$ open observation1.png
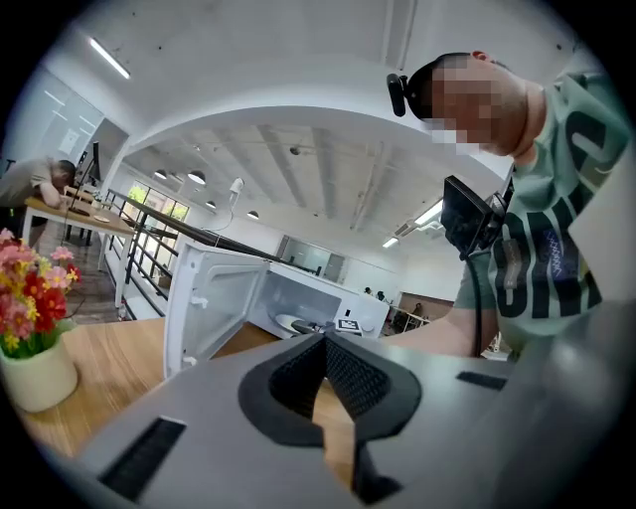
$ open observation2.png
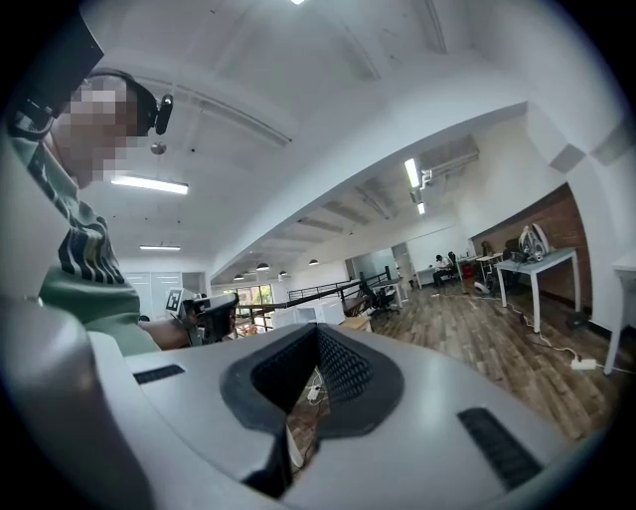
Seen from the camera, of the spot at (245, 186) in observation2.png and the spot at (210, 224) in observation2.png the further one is the spot at (210, 224) in observation2.png.
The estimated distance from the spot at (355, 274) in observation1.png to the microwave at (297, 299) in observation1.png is 544 centimeters.
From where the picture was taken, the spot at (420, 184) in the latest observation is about 289 centimeters away.
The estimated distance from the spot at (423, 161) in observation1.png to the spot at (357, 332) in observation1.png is 323 centimeters.
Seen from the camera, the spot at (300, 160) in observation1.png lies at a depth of 364 centimeters.
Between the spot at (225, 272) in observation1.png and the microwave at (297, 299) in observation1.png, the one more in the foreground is the spot at (225, 272) in observation1.png.
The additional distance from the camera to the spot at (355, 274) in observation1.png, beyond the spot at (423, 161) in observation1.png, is 379 centimeters.
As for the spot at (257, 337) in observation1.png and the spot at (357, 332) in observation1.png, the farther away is the spot at (257, 337) in observation1.png.
